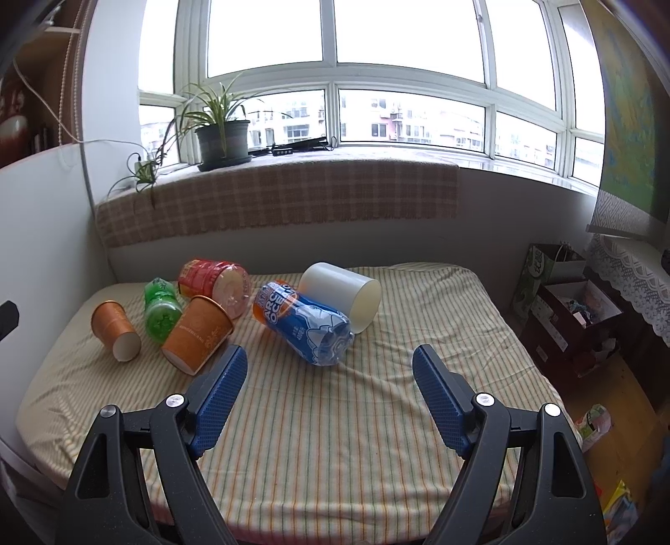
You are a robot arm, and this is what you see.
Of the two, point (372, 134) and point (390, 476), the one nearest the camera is point (390, 476).
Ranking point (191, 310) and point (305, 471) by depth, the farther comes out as point (191, 310).
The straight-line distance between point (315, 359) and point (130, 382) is 255 millimetres.
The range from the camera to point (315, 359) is 256 millimetres.
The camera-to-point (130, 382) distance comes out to 244 millimetres.
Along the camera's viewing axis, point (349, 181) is 489 millimetres out.
